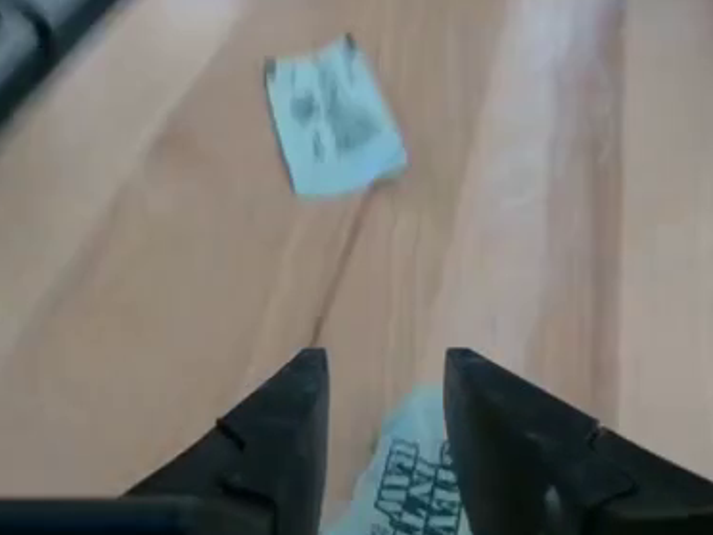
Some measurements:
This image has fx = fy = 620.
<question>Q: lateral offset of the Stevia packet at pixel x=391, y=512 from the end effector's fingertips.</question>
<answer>right: 3 mm</answer>
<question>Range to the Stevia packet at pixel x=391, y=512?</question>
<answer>124 mm</answer>
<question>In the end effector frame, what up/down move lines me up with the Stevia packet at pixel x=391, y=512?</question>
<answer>down: 34 mm</answer>
